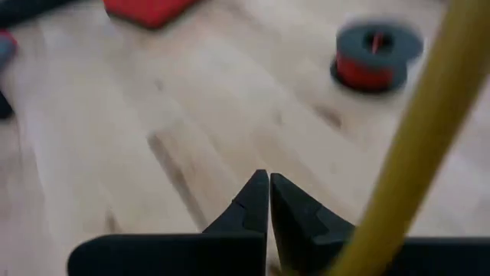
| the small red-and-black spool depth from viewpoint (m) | 0.195 |
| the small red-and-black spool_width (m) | 0.055 |
